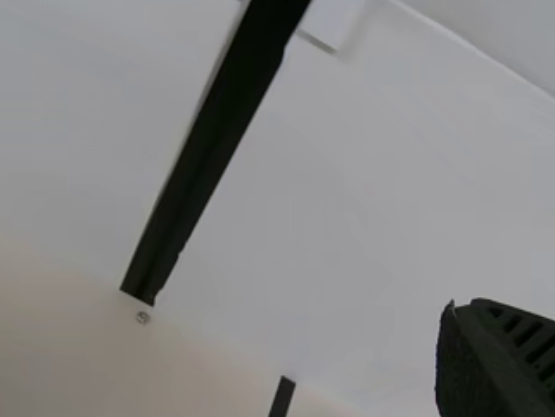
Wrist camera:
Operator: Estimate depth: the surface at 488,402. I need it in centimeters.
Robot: 9.2
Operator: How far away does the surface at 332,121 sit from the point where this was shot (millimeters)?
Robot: 520
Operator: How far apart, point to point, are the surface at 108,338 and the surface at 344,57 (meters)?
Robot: 0.359
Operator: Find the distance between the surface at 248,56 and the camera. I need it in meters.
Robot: 0.499
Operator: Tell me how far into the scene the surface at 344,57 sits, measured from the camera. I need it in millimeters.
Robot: 486
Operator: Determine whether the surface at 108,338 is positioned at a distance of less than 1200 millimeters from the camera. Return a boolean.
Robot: True
